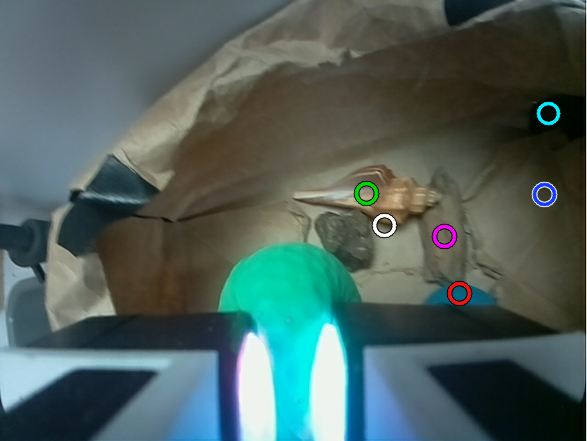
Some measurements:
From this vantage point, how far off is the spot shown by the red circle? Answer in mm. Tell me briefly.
About 141 millimeters from the camera.

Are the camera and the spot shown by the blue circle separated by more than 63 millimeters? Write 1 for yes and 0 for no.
1

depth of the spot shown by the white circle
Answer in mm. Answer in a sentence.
I'd estimate 179 millimeters.

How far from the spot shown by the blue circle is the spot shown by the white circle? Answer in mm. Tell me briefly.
About 86 millimeters.

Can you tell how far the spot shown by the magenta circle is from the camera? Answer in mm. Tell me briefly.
Around 158 millimeters.

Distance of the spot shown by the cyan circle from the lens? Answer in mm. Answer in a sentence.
It's about 141 millimeters away.

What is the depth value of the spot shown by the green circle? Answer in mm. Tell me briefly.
Around 169 millimeters.

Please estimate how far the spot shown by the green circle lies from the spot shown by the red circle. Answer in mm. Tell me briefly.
Close to 69 millimeters.

